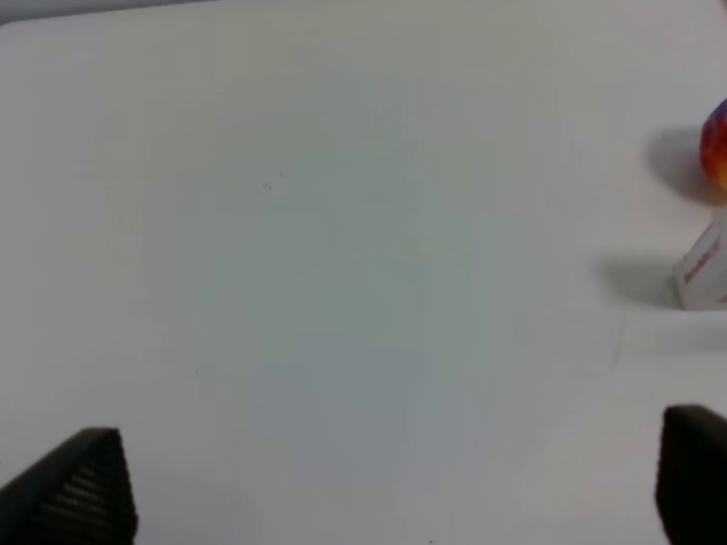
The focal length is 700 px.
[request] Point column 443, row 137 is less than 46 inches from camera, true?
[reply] yes
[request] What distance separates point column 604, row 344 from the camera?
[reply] 15.8 inches
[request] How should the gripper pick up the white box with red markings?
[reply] Move toward the right until the whole box is in view, then grip it gently by opposite sides so it isn't crushed.
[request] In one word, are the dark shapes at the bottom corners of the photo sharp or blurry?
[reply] Blurry
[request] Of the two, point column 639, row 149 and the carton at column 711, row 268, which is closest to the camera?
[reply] the carton at column 711, row 268
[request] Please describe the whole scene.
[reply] A plain, pale surface with a few tiny dark specks fills most of the view. At the right edge, a rounded red and dark item and a white box with red markings are both partly cut off. Dark gripper fingers show in the two bottom corners, with nothing held between them.
